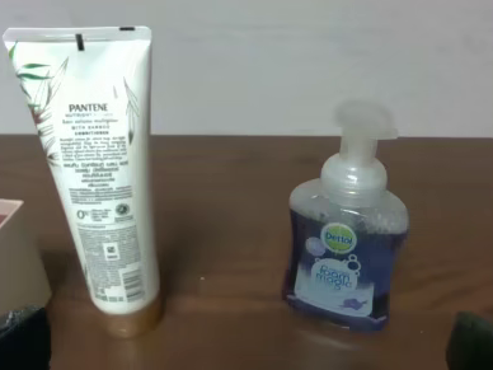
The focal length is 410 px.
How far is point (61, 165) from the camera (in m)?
0.238
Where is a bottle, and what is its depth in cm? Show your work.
Pixel: (347, 212)
Opposite edges: (291, 211), (408, 219)
Size in the image = sqrt((408 - 291)^2 + (219 - 211)^2) = 117 px
True size: about 7.7 cm
Depth = focal length * true size / size in the image = 410 * 7.7 / 117 = 27.0 cm
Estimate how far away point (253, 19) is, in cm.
52.1
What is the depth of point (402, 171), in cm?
52.7
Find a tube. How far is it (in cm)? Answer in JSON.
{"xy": [83, 66], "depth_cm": 21.9}
